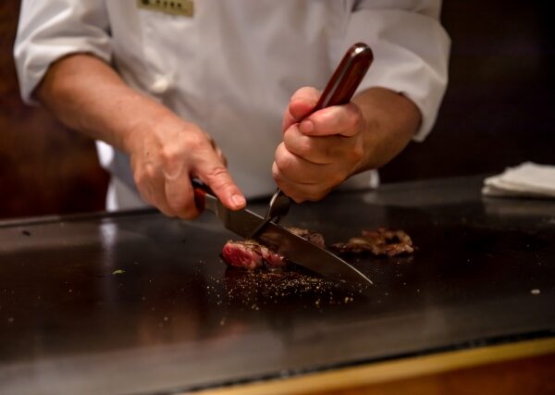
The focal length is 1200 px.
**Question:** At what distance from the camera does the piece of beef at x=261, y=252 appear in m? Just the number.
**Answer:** 1.23

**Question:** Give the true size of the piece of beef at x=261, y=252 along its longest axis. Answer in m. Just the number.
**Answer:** 0.10

